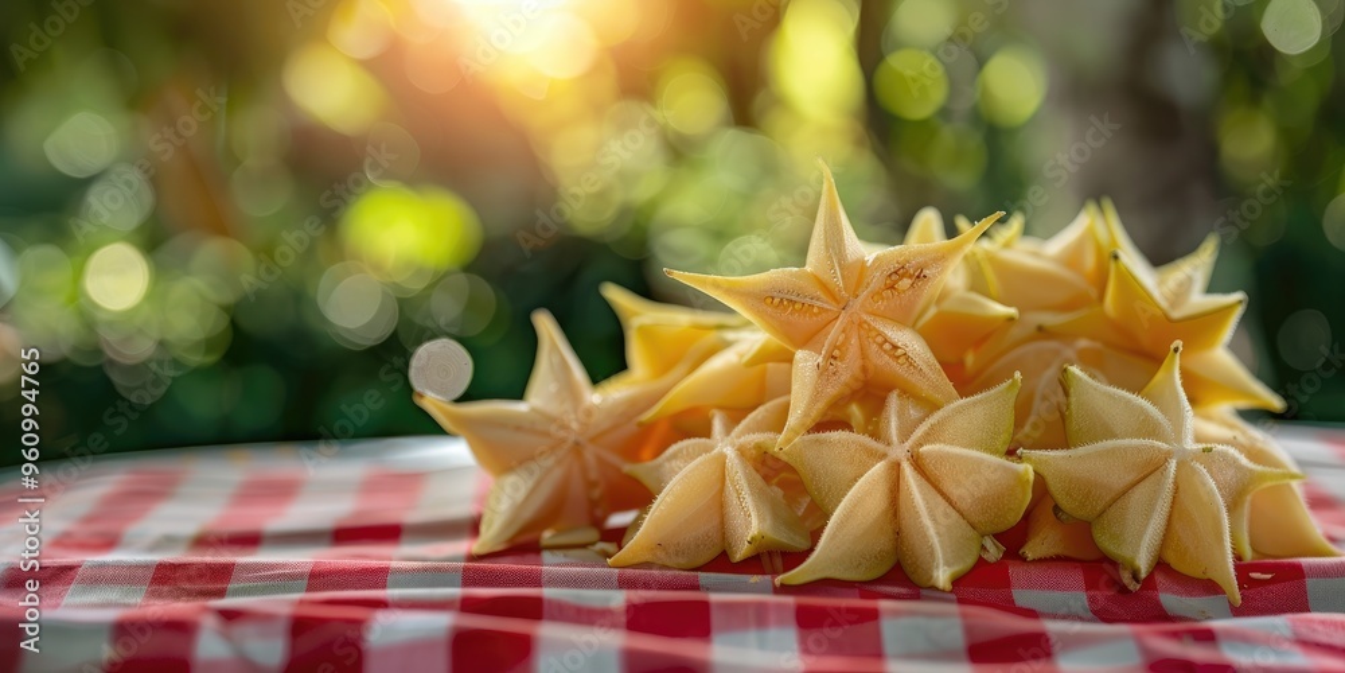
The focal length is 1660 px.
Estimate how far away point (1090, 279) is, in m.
0.397
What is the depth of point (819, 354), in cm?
37.1
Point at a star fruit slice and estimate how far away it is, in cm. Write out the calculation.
Position in the image: (848, 314)
Opposite edges: (673, 276), (928, 306)
Size in pixels = √((928 - 673)² + (306 - 276)²) = 257 px
Actual size ≈ 5.8 cm
Depth = focal length · actual size / size in pixels = 1660 · 5.8 / 257 = 37.5 cm
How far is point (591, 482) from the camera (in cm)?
40.1
